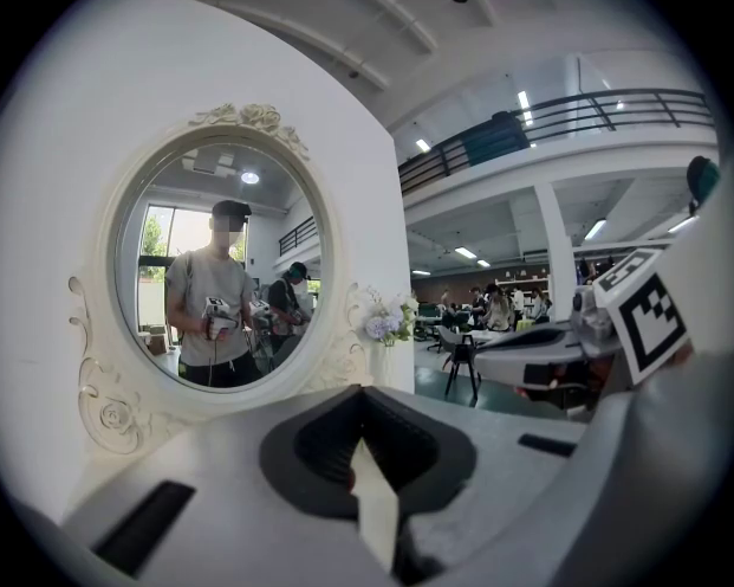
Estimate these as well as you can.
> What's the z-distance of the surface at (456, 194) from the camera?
7.6 feet
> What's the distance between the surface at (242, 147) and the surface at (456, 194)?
9.2 feet
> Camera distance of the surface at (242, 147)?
1.0 feet
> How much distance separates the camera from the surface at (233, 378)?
0.9 feet
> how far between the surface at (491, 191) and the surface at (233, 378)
9.7 feet
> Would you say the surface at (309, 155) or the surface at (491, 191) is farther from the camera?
the surface at (491, 191)
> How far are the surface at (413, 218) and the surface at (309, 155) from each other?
9.5 feet
